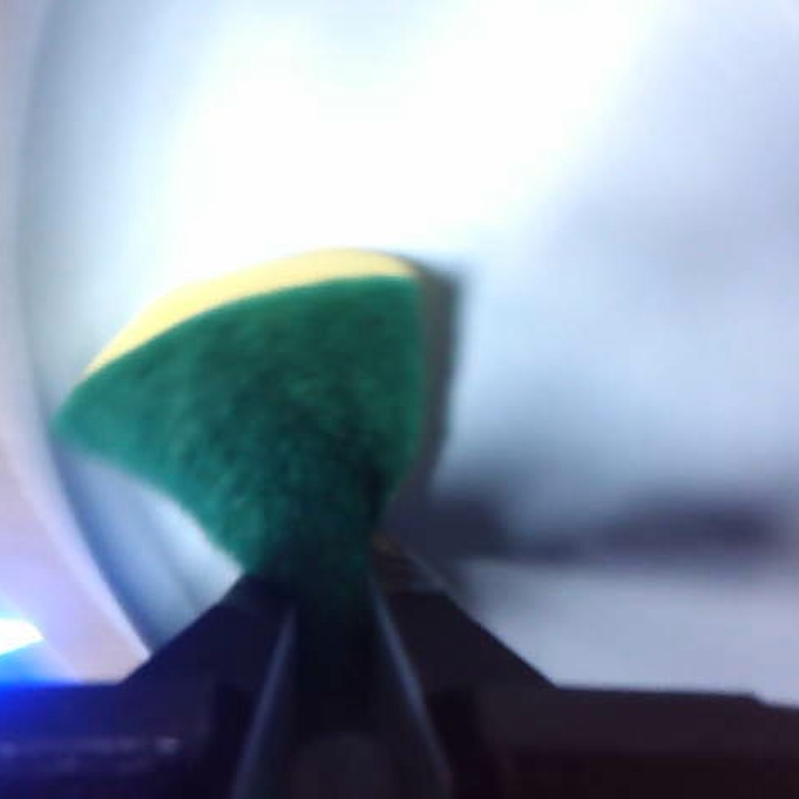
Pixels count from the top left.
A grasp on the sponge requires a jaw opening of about six centimetres.
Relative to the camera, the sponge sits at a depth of fourteen centimetres.
